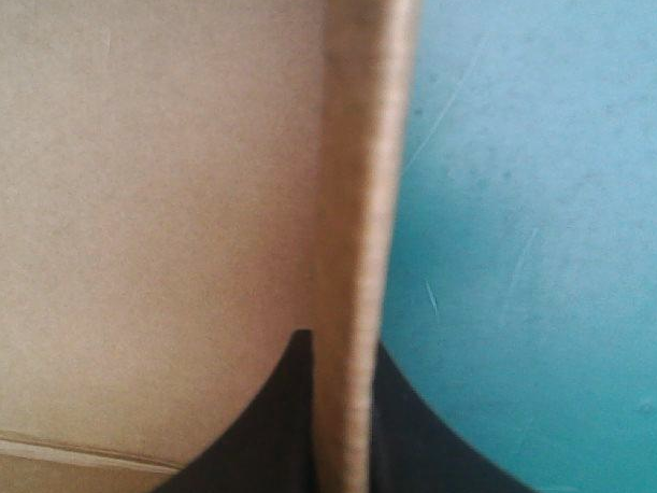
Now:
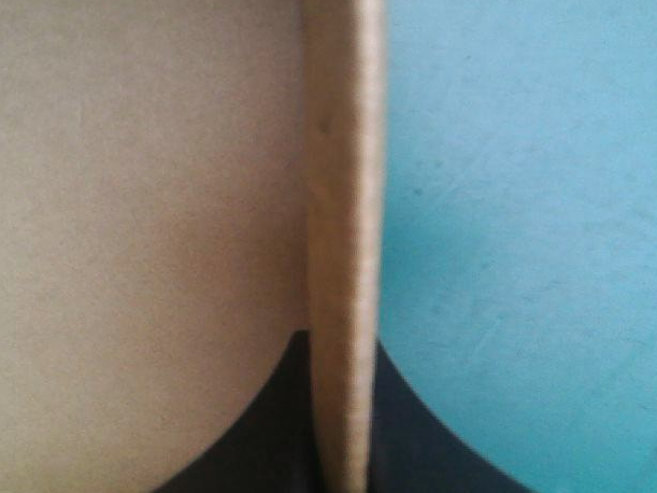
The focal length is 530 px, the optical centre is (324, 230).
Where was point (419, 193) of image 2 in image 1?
[436, 108]
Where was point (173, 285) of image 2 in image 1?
[206, 249]
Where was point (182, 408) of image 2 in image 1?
[239, 369]
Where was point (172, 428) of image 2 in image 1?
[234, 390]
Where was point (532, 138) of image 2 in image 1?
[548, 22]
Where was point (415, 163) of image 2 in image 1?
[425, 77]
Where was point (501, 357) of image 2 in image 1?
[559, 267]
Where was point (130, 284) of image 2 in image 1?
[165, 255]
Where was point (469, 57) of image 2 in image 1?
out of view
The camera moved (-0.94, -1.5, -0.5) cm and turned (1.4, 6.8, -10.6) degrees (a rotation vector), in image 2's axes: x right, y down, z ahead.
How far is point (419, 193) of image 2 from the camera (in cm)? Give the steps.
Match in image 1: (436, 108)
Lens distortion: small
Without the rotation = (436, 108) rotated by (-1.4, -6.8, 10.6) degrees = (390, 140)
Shift in y = 140 − 193 = -53 px
Pixels from centre = 140 − 230 = -90 px
Depth = (focal length × move down − pixels from centre × move ahead) / shift = (530 × (-1.5) − (-90) × (-0.5)) / (-53) = (-795 − 45) / (-53) = -840 / (-53) = 15.8 cm
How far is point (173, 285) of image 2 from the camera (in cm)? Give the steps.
Match in image 1: (206, 249)
Lens distortion: small
Without the rotation = (206, 249) rotated by (-1.4, -6.8, 10.6) degrees = (135, 234)
Shift in y = 234 − 285 = -51 px
Pixels from centre = 234 − 230 = 4 px
Depth = (focal length × move down − pixels from centre × move ahead) / shift = (530 × (-1.5) − 4 × (-0.5)) / (-51) = (-795 − (-2)) / (-51) = -793 / (-51) = 15.5 cm
